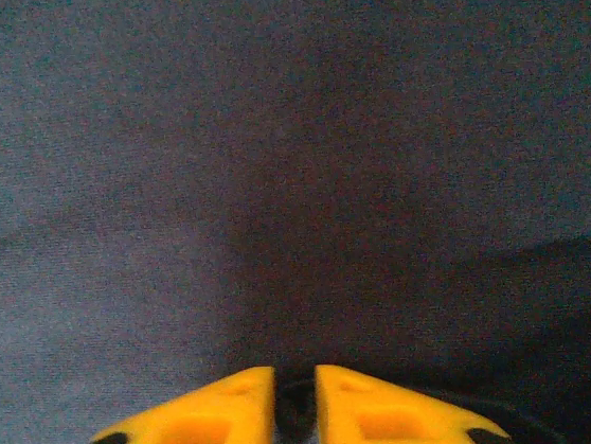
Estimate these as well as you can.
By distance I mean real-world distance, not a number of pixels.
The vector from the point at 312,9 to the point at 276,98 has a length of two centimetres.
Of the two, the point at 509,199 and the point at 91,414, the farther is the point at 91,414.
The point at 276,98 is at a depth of nine centimetres.
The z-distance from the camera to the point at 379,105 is nine centimetres.
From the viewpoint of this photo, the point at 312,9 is eight centimetres away.
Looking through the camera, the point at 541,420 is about nine centimetres away.
